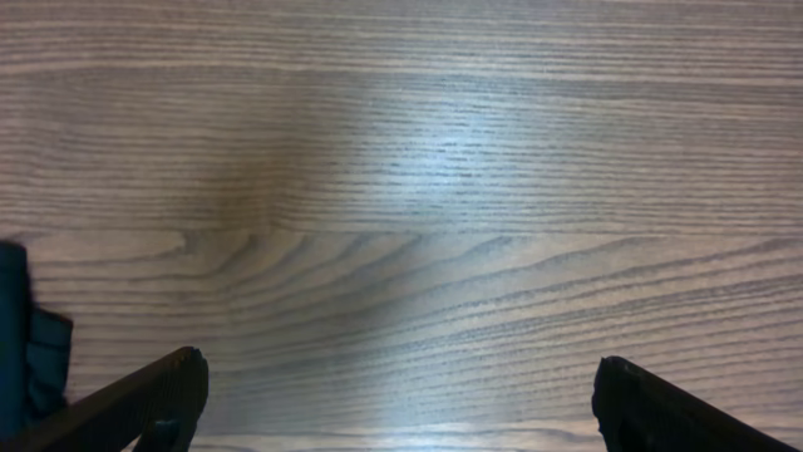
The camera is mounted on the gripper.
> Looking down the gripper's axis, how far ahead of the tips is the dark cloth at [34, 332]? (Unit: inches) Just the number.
3.9
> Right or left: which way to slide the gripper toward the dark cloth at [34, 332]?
left
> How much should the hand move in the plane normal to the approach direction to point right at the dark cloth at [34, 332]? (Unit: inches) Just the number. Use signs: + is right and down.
(-7.8, 2.9)
